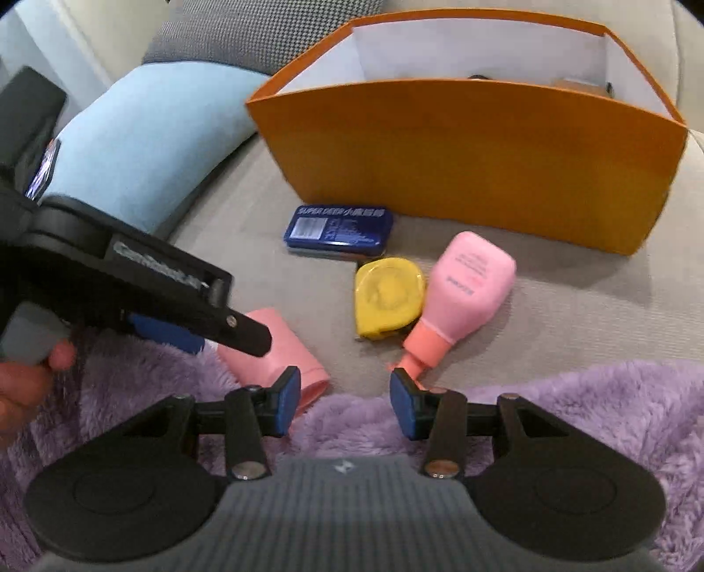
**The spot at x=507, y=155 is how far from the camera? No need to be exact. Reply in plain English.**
Depth: 17 centimeters.

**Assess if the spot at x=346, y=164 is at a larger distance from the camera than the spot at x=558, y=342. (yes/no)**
Yes

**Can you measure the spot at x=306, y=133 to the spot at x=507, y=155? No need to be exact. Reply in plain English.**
About 14 centimeters apart.

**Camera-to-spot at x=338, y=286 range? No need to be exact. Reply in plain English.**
The camera is 27 centimeters from the spot at x=338, y=286.

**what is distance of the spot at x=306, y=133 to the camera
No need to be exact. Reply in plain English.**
22 centimeters.

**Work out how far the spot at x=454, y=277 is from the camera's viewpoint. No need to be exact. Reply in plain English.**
Around 20 centimeters.

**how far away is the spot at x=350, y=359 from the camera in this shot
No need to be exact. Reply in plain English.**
The camera is 24 centimeters from the spot at x=350, y=359.

